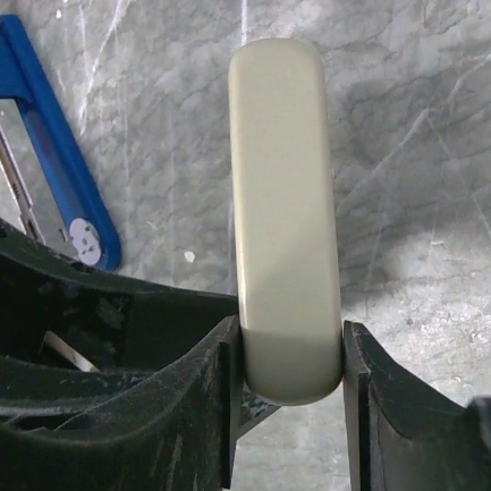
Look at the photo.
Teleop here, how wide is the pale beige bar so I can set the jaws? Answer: ~0.027 m
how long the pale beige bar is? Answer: ~0.101 m
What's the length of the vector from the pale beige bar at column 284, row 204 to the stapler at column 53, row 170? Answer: ~0.202 m
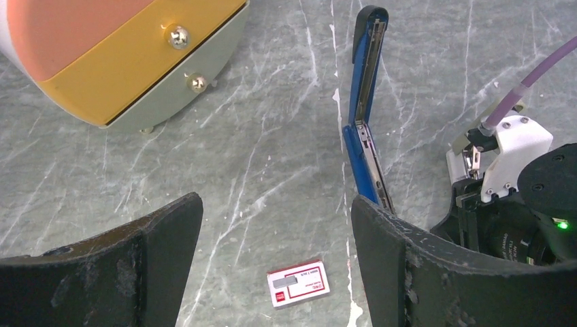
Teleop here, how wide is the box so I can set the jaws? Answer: ~0.039 m
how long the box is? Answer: ~0.068 m
